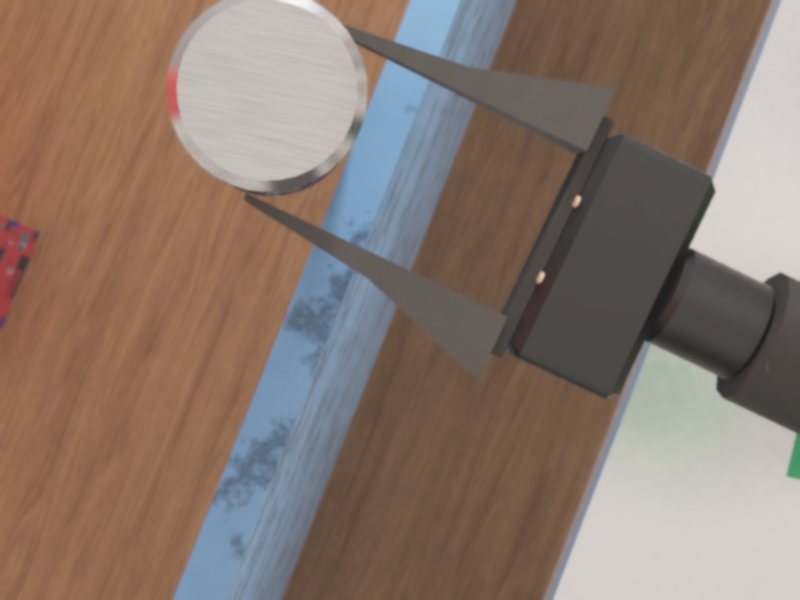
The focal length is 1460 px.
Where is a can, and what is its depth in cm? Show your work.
Location: (267, 94)
Edges: (167, 98), (367, 98)
Size in pixels = 367 - 167 = 200 px
Physical size ≈ 7.3 cm
Distance = focal length × physical size / size in pixels = 1460 × 7.3 / 200 = 53.3 cm
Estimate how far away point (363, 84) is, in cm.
54.2
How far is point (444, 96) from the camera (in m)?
0.825
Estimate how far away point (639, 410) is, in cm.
91.4
